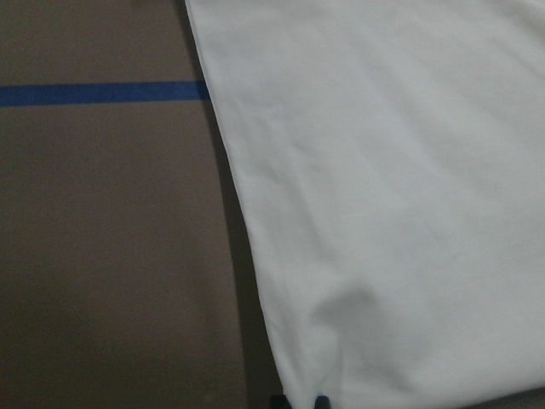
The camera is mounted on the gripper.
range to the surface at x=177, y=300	16.3 cm.
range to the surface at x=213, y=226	17.4 cm.
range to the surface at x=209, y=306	16.4 cm.
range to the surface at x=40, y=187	16.6 cm.
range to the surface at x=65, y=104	17.7 cm.
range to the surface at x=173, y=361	15.6 cm.
